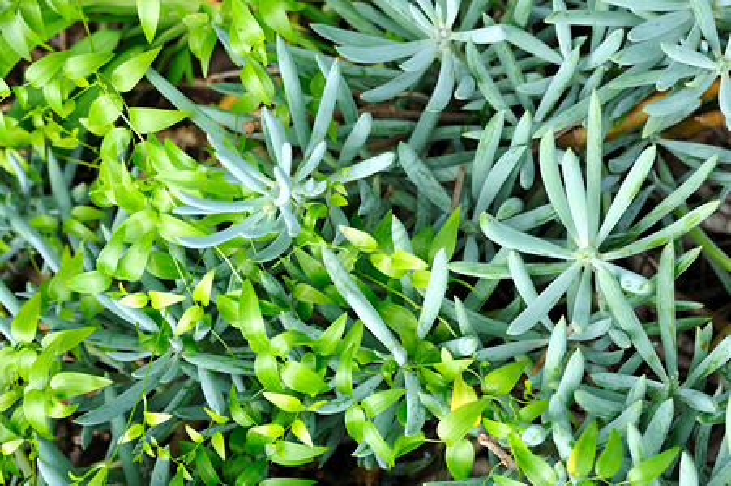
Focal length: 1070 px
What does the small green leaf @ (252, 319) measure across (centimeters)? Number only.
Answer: 1.1
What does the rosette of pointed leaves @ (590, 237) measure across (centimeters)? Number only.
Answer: 13.3
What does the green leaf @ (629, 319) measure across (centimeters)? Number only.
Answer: 1.0
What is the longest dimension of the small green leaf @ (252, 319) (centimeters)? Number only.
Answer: 3.6
